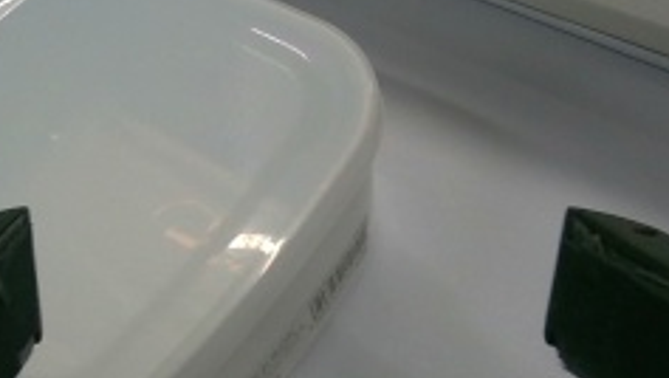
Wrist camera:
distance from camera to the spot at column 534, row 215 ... 182 millimeters
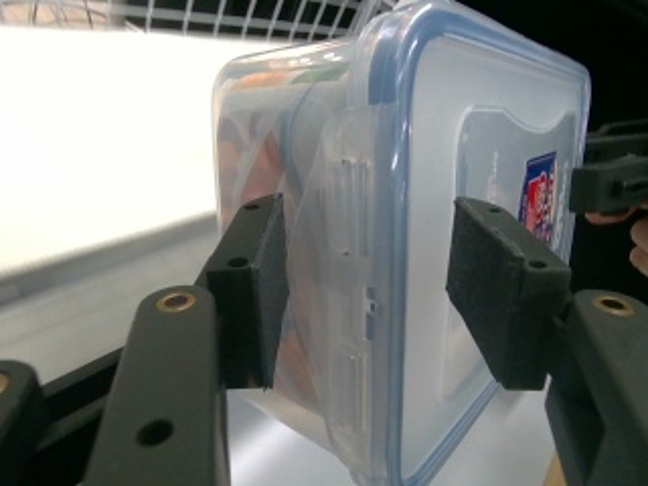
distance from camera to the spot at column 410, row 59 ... 100 millimeters
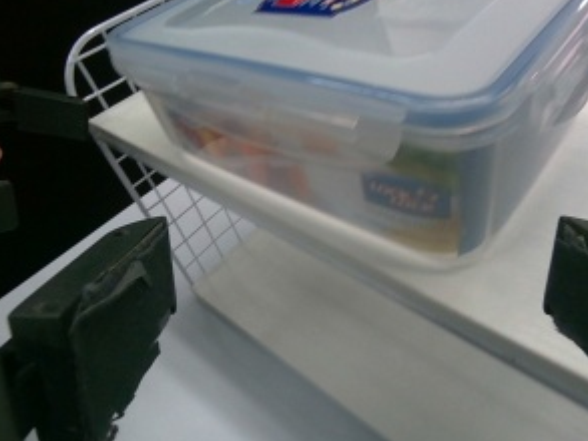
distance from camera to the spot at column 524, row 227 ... 153 millimeters
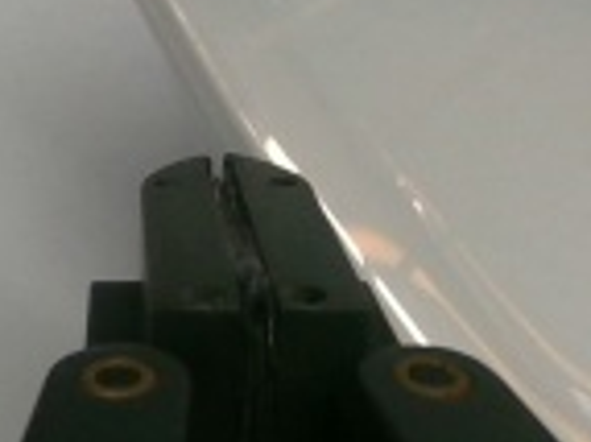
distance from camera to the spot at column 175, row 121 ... 183 millimeters
